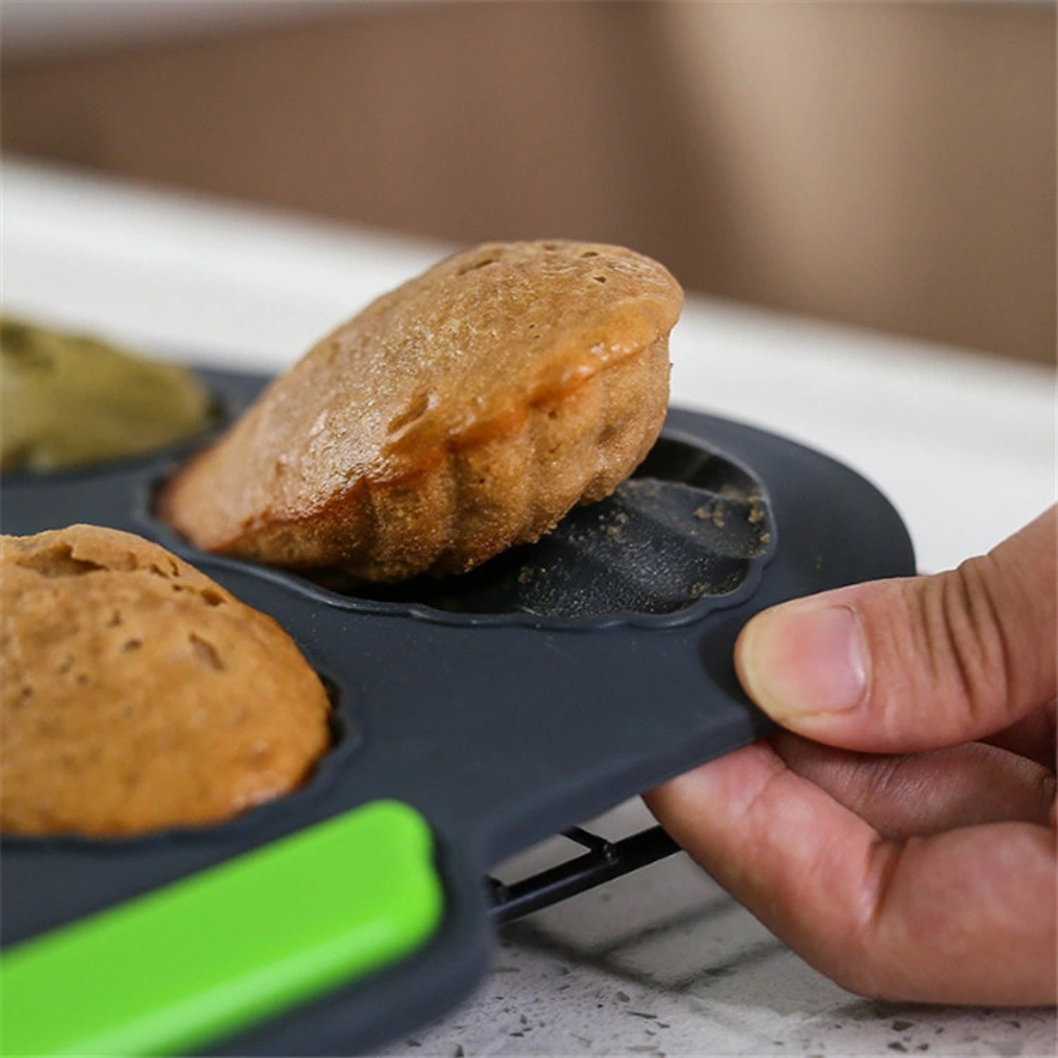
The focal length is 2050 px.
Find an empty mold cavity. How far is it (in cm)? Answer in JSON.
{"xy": [621, 546], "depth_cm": 25.6}
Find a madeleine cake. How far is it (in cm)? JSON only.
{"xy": [447, 419], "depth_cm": 23.6}
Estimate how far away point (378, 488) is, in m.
0.243
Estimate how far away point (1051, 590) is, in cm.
22.5
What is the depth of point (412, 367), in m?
0.244
